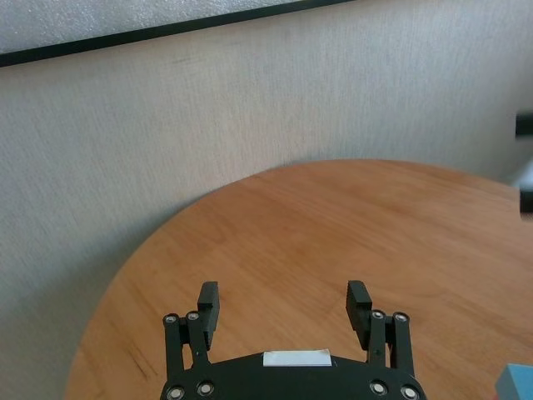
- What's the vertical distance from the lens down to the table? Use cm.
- It's 28.8cm up.
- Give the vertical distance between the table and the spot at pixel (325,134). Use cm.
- It's 2.6cm up.
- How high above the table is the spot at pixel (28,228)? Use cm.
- It's 4.8cm up.
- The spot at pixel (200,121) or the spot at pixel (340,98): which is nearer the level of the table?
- The spot at pixel (340,98) is lower.
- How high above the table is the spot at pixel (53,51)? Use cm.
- It's 24.6cm up.
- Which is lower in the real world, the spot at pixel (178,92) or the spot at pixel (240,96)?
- It's the spot at pixel (240,96).
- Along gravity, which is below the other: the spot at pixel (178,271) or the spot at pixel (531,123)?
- The spot at pixel (178,271) is lower.
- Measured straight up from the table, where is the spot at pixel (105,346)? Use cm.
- It's 0.0cm up.
